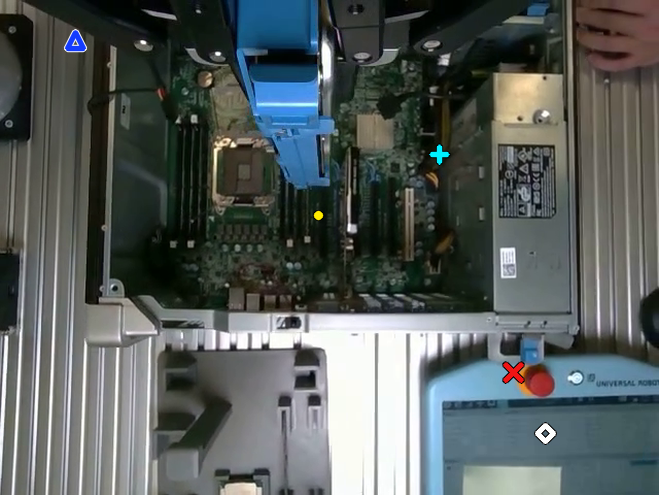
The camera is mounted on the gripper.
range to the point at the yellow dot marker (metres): 0.49
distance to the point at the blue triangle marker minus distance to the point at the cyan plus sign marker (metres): 0.09
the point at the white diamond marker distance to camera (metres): 0.47
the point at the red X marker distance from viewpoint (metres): 0.46
